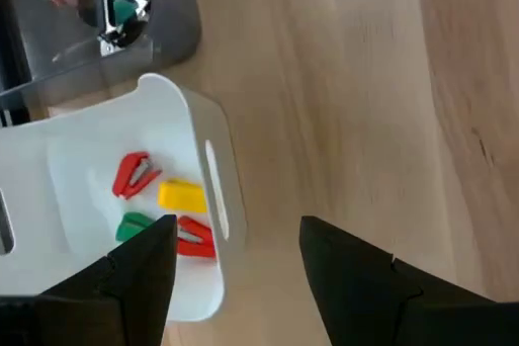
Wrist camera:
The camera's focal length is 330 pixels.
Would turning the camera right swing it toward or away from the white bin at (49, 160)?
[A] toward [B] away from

B

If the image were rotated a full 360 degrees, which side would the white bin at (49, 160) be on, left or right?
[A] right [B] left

B

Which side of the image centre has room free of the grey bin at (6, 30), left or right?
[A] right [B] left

A

